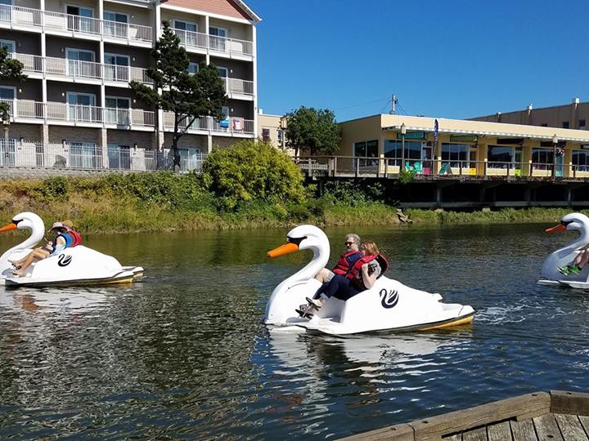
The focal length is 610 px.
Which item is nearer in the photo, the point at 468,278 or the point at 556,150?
the point at 468,278

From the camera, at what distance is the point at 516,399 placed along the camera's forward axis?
5414 millimetres

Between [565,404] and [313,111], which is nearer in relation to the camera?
[565,404]

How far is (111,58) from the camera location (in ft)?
134

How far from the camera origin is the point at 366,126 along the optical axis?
44.8 meters

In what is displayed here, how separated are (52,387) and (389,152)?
37792 millimetres

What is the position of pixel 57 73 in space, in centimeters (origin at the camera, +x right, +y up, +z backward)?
(-1437, 898, -3796)

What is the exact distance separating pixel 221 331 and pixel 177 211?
23.1 meters

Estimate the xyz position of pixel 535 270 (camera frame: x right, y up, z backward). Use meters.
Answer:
(6.68, -1.40, -16.47)

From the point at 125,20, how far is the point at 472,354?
1522 inches

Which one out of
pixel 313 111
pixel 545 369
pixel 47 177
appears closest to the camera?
pixel 545 369

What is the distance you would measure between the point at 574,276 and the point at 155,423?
10794mm

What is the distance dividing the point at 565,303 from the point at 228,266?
9301 millimetres

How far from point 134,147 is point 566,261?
30511 millimetres

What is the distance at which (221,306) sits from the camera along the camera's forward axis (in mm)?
12187

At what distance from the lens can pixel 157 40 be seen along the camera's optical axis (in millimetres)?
39891

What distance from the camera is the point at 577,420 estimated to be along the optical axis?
17.3 feet

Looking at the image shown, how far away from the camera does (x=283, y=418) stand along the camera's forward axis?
653cm

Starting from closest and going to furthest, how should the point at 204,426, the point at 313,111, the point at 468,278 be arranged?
1. the point at 204,426
2. the point at 468,278
3. the point at 313,111

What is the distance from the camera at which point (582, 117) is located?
6004 cm

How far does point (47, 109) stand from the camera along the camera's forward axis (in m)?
37.5

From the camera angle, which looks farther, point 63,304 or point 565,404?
point 63,304

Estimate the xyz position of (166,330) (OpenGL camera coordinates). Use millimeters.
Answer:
(-2145, -1851, -10376)
